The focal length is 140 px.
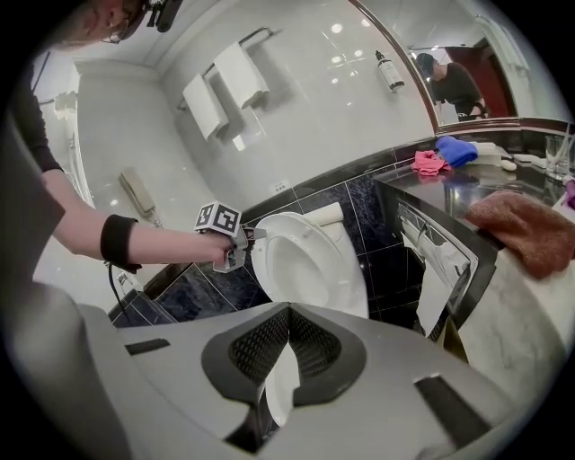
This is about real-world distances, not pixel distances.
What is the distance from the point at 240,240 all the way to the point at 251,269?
61.8 centimetres

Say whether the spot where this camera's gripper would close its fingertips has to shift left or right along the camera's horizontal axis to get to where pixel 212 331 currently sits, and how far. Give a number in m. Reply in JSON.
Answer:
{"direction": "left", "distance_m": 0.033}

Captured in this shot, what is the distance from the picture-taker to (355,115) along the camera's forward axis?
1.315 ft

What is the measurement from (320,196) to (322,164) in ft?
0.460

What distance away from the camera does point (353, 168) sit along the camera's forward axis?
506 millimetres

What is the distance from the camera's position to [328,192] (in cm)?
58.5

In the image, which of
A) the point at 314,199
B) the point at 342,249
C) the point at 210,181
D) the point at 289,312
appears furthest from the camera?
the point at 210,181

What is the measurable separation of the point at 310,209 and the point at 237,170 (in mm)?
420

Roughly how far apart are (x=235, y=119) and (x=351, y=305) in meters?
0.978

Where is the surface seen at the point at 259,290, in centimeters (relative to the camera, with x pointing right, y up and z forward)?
(-20.3, -39.0, 86.8)

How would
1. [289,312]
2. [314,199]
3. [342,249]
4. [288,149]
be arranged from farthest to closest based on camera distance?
[314,199] → [288,149] → [342,249] → [289,312]

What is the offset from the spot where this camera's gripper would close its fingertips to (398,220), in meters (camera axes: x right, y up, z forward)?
(0.391, 0.098, 0.294)

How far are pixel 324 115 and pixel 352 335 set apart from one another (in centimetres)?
65.2

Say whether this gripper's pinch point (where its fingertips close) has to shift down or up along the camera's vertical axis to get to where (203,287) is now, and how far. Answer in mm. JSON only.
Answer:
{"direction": "down", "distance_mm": 201}

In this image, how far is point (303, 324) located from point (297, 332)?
15 mm

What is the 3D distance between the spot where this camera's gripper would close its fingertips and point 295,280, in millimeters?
476

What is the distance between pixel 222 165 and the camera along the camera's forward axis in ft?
2.079

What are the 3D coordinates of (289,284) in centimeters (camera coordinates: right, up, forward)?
(0.3, -22.3, 56.9)

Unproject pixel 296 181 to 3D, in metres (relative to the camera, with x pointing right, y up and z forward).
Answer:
(0.031, 0.238, 0.594)

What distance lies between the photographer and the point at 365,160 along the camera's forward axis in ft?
1.567

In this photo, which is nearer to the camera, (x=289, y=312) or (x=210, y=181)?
(x=289, y=312)

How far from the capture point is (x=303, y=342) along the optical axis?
0.086m

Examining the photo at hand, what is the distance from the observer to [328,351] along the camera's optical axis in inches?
2.50

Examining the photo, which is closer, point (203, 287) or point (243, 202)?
point (203, 287)

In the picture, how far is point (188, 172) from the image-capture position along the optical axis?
614mm

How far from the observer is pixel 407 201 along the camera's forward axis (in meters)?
0.292

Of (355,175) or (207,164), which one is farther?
(207,164)
